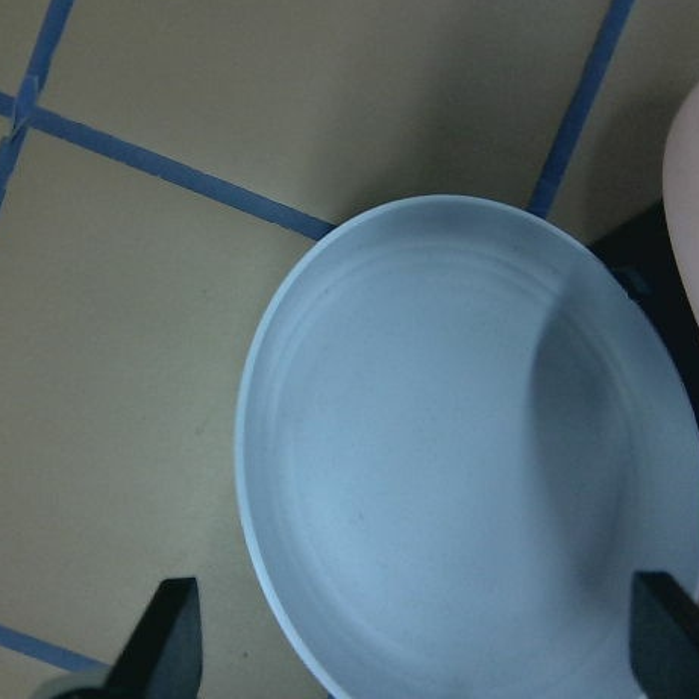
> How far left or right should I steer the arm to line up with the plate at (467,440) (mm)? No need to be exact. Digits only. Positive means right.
37
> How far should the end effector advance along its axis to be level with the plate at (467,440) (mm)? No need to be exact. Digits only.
149
